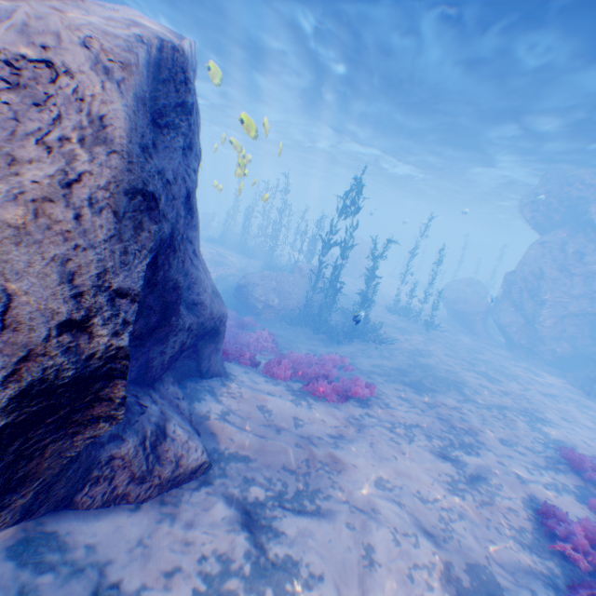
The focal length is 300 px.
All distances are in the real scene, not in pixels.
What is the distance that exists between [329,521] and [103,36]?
6945mm

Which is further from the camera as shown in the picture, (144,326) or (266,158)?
(266,158)

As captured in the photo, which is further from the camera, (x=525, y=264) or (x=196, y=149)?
(x=525, y=264)

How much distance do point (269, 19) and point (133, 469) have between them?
17.9 meters

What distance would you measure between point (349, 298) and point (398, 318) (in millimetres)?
3853

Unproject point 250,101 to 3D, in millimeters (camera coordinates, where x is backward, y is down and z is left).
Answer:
(-24875, -16441, 3926)

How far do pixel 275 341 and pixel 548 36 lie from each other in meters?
15.5

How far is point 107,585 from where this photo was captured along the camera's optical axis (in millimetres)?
3023

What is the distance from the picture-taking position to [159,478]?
13.3 feet

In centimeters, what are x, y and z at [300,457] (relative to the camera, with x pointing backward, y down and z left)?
(-602, 323, -5)

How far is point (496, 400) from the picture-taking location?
1172 centimetres

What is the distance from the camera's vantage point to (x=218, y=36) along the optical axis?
1639cm

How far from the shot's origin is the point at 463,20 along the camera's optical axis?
10.6 metres

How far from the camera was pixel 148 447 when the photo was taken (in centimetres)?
400

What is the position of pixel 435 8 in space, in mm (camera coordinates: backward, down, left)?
(-10477, -10166, -4829)

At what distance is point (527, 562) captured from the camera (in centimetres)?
518

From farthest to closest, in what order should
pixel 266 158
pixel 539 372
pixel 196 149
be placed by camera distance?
pixel 266 158, pixel 539 372, pixel 196 149

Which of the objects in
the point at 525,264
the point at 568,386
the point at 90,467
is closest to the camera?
the point at 90,467

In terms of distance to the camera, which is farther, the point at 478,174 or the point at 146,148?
the point at 478,174

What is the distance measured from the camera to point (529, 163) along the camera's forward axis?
21.2 meters

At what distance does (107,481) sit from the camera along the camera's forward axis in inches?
143

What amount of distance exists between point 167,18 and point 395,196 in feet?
135

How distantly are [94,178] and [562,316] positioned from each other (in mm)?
25080
